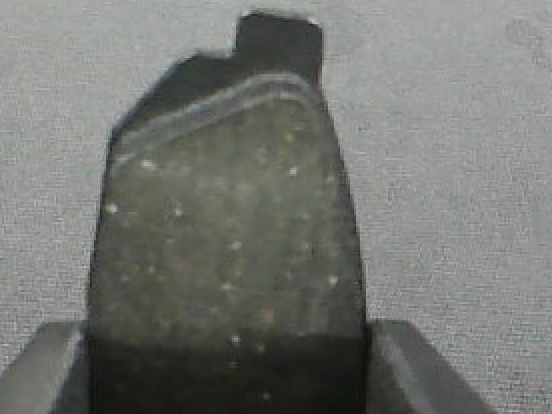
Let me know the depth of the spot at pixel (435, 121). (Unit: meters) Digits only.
0.473
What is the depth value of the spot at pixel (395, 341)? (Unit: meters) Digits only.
0.112
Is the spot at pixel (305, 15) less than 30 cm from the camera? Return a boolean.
false
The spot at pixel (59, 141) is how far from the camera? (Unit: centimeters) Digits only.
44.8
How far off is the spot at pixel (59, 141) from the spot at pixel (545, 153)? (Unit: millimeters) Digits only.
224
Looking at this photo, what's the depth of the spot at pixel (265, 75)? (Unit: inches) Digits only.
4.8
